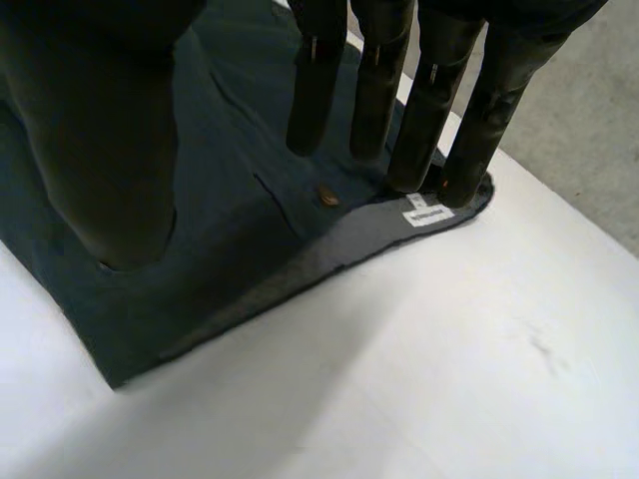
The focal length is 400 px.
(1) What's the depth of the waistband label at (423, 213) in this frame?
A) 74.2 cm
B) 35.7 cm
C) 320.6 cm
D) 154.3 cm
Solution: B) 35.7 cm
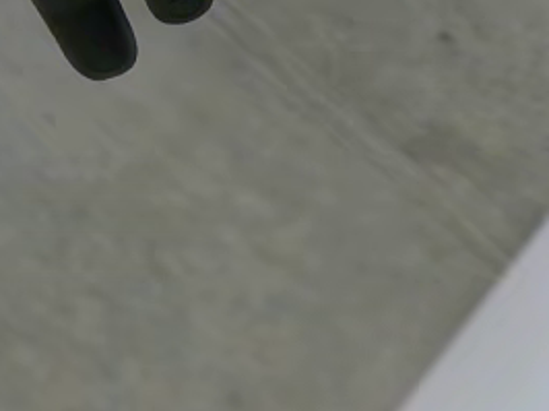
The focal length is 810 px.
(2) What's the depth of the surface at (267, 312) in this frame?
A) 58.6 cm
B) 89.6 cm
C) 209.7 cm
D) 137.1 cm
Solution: A) 58.6 cm
